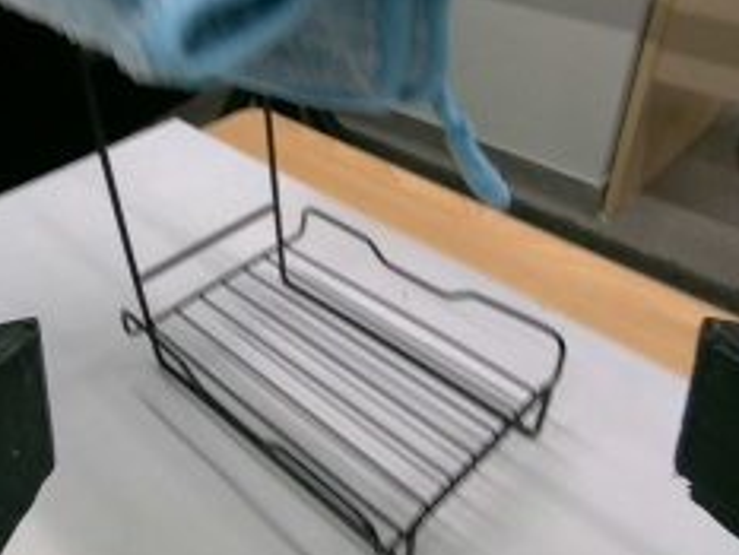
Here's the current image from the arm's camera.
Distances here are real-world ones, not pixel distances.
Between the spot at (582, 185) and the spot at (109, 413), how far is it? Around 138.5 cm, point to point.
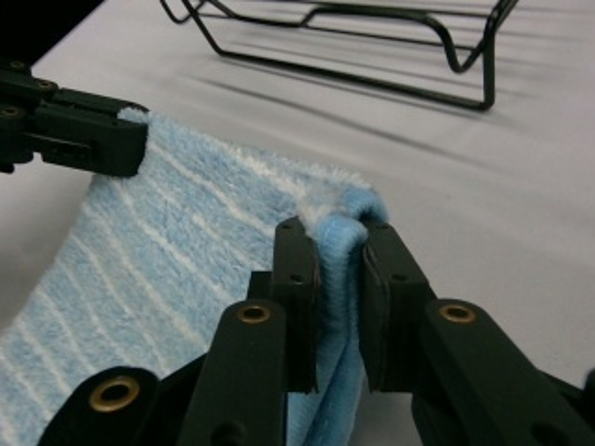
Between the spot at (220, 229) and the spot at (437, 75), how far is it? Around 13.3 cm, point to point.
